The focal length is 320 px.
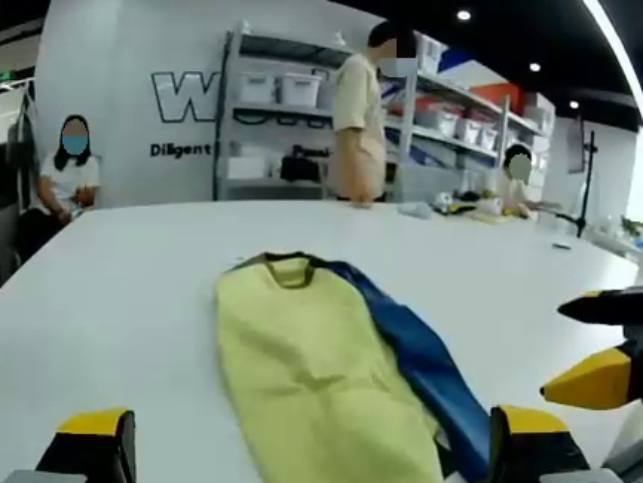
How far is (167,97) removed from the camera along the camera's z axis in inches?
87.03

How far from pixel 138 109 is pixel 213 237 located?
7.220 ft

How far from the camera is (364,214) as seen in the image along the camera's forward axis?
1078 mm

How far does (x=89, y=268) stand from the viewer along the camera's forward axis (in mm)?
463

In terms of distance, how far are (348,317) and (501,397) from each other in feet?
0.67

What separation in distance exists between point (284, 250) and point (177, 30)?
8.464 ft

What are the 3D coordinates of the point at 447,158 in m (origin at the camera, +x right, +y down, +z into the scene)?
(1.554, -1.056, 3.604)

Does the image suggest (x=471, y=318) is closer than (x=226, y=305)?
No

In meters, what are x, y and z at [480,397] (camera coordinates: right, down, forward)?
(0.166, 0.157, 0.267)

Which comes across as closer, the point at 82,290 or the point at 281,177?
the point at 82,290

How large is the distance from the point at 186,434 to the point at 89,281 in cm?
36.4

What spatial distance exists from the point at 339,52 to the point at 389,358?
99.10 inches

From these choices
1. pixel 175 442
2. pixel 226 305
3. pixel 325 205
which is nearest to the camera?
pixel 175 442

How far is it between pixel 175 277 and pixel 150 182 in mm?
2298

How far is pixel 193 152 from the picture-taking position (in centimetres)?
246.0

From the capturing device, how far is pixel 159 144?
2.31 m

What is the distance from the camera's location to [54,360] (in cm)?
23.4

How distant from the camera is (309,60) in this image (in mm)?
2517

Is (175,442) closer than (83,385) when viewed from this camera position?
Yes

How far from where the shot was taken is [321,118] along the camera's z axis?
2.69m

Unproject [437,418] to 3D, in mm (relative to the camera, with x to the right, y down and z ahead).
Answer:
(102, 150, 228)

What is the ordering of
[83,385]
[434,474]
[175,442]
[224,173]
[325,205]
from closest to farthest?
[434,474] → [175,442] → [83,385] → [325,205] → [224,173]

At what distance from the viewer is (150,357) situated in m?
0.28
